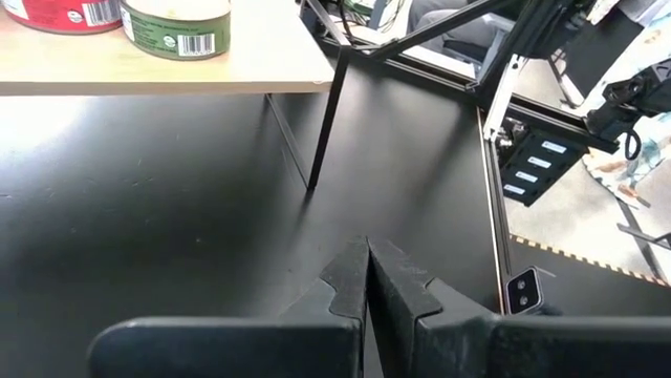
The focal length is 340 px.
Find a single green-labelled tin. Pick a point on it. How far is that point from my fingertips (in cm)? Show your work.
Where the fingertips would meet: at (369, 251), depth ≈ 11.0 cm
Single green-labelled tin: at (176, 24), depth ≈ 25.4 cm
Forward = object depth - fingertip depth = 25.4 - 11.0 = 14.4 cm
Right of the fingertips ≈ -13.2 cm
Down from the fingertips ≈ -14.5 cm
Distance = √(forward² + right² + down²) = √(14.4² + (-13.2)² + (-14.5)²) = 24.3 cm
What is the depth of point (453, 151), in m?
0.536
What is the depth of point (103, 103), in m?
0.420
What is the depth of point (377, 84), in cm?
61.6
